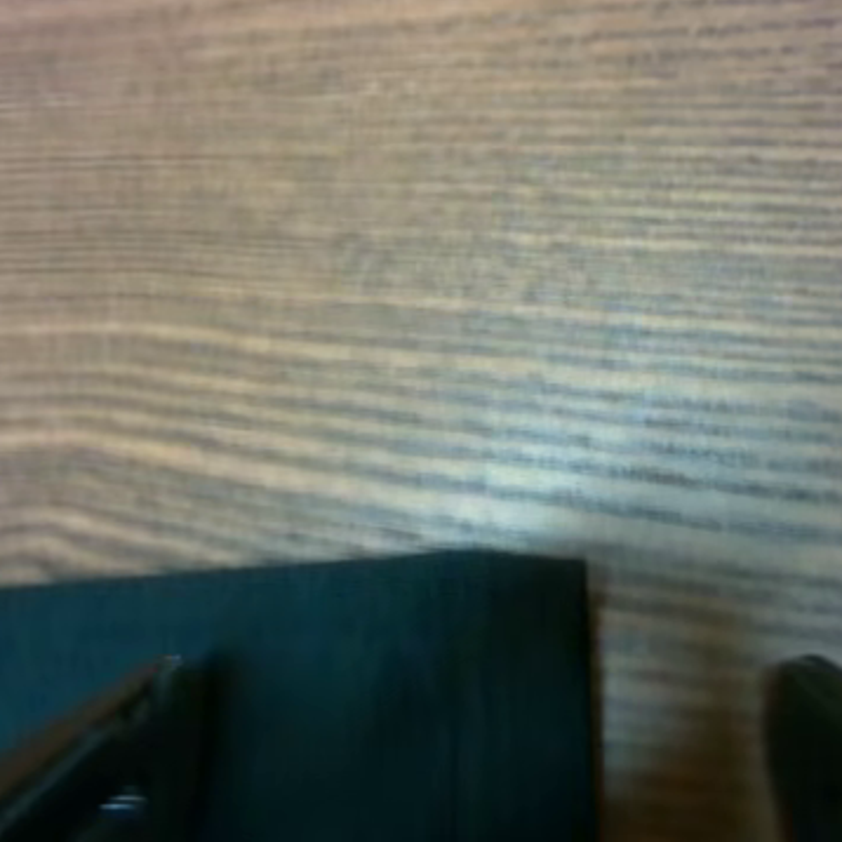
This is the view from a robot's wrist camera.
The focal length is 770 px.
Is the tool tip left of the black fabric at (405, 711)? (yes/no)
no
